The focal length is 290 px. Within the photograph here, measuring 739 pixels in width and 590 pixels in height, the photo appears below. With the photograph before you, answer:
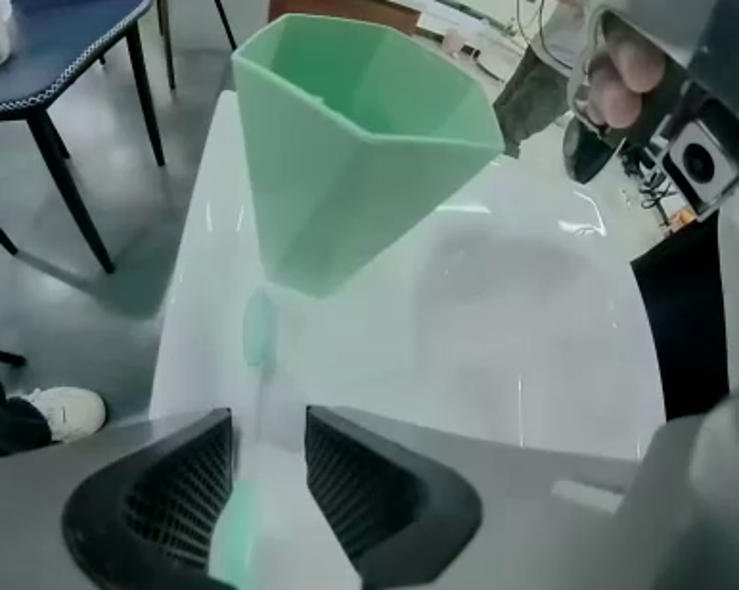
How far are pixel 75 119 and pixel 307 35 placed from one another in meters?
1.13

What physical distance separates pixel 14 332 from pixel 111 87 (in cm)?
95.3

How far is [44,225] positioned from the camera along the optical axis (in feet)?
1.33

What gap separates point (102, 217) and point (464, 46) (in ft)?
10.86

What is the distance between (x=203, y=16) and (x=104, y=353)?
1.76m

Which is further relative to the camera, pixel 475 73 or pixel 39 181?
pixel 475 73

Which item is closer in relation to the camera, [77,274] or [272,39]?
[272,39]

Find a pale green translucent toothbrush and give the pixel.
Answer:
(255, 336)

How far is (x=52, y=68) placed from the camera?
5.86 inches

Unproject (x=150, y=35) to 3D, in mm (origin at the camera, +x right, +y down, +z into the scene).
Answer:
(-928, -1258, 774)

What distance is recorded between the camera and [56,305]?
38.7 centimetres

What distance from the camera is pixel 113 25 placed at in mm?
211

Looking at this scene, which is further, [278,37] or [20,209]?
[20,209]

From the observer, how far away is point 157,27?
80.9 cm

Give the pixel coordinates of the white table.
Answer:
(525, 338)

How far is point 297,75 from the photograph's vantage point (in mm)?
81

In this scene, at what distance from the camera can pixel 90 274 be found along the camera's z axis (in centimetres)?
44.5

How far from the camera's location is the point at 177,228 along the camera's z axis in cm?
57.7

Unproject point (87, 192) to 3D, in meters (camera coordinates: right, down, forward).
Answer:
(-0.722, -0.270, 0.484)

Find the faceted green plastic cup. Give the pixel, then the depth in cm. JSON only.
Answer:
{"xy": [360, 148], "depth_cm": 5.2}
